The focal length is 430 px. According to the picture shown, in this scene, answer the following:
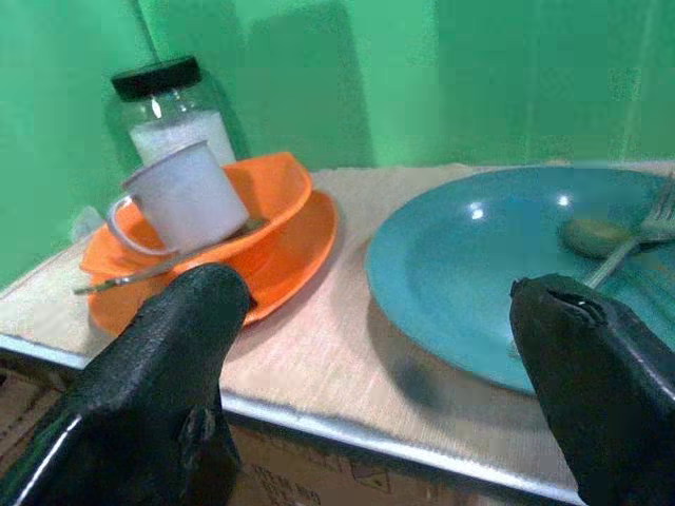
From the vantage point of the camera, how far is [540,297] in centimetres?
8.6

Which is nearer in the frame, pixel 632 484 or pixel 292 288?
pixel 632 484

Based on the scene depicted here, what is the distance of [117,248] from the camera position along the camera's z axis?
0.317 meters

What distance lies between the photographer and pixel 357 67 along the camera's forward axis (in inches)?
16.49

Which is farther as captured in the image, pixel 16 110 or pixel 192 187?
pixel 16 110

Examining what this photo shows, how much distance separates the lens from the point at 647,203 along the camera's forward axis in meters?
0.275

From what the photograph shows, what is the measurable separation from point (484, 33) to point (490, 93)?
0.166 ft

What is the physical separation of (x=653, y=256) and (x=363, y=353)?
0.590ft

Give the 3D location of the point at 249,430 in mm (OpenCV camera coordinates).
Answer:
(-50, 97, 235)

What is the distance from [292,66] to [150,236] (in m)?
0.231

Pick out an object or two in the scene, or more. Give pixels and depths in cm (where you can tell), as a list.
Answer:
- jar [174,111]: 43.9 cm
- counter [317,369]: 23.9 cm
- orange bowl [276,201]: 36.1 cm
- blue plate [496,286]
- mug [188,201]: 31.2 cm

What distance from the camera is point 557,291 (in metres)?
0.084

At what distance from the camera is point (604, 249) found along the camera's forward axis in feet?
0.866

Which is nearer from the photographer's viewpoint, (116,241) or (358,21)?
(116,241)

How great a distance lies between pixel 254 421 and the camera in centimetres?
22.5

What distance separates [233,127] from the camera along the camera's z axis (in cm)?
50.8

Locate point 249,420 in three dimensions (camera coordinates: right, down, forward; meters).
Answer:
(-0.049, 0.088, 0.227)

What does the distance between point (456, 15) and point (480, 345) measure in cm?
28.9
